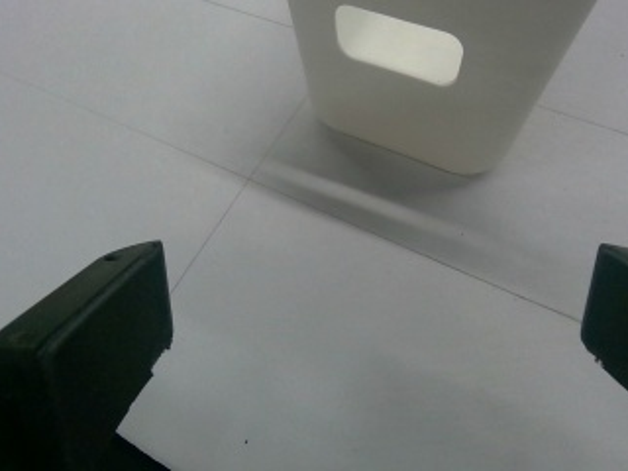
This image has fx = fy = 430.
need distance the point at (150, 134) to the point at (144, 428)
Measure in centimeters.
13.1
From where the camera is, is the point at (144, 428) the more distant one compared to the point at (36, 61)? Write 1 for yes and 0 for no.
0
Which is at less depth: the point at (175, 83) or the point at (552, 157)?
point at (552, 157)
i need the depth for the point at (150, 134)
Measure in centimeters.
21.0
So how far away from us is the point at (334, 20) in this picture? Measure in centimeters.
13.1
Estimate the camera's range to the point at (487, 291). Measure in centimeters.
16.1
Using depth, how far is the point at (36, 61) from the point at (552, 157)? Measure in centimeters.
27.0
